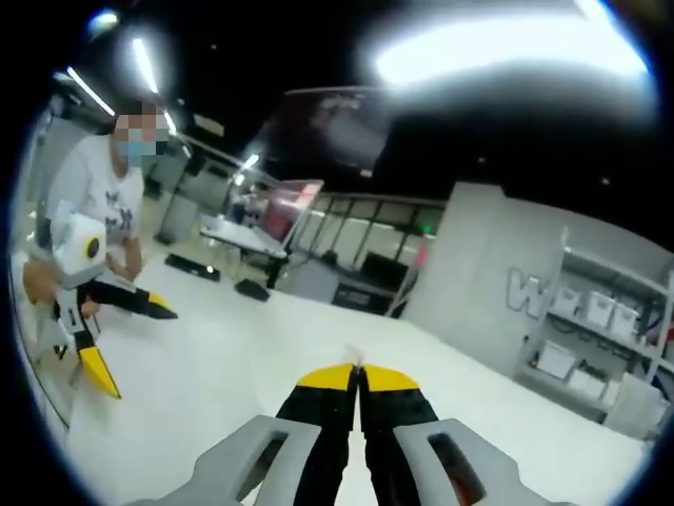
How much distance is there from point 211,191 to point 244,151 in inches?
45.62

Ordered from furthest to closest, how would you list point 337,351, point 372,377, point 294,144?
1. point 294,144
2. point 337,351
3. point 372,377

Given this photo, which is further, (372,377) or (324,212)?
(324,212)

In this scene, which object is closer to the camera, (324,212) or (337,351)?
(337,351)

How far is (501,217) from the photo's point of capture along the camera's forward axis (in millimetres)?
2461

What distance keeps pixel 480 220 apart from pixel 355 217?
300.9 cm

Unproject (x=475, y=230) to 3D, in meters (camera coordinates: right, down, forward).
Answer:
(1.592, -0.415, 2.534)

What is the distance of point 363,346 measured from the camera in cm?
57.0

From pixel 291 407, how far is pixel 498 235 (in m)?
3.093

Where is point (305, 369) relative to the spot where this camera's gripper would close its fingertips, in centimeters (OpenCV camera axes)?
(-8.8, 12.7, 21.8)

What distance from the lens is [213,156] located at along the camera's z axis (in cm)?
367.5

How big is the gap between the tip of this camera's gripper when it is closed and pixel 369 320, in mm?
777

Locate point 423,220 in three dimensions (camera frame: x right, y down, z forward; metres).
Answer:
(1.334, -0.768, 3.911)

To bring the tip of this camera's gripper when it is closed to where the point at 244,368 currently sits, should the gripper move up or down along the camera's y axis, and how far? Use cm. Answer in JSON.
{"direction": "down", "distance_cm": 9.6}

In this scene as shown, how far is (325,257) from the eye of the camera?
2.711 metres

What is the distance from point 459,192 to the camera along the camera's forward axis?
281.3cm

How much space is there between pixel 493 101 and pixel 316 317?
2413 mm

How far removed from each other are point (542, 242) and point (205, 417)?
10.322 feet

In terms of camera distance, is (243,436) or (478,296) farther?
(478,296)

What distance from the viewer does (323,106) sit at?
66.1 cm

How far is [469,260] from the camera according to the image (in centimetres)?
249.6

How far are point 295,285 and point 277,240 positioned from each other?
2.123m

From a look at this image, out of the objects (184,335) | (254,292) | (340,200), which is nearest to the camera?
(184,335)

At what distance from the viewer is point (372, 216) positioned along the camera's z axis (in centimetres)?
473.4

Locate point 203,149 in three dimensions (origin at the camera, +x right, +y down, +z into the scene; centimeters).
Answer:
(-309.4, -238.4, 348.9)

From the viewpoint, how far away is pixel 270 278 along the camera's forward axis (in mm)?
806

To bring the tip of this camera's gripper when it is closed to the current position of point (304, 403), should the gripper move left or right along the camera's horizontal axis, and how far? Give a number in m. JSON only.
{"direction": "left", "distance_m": 0.028}
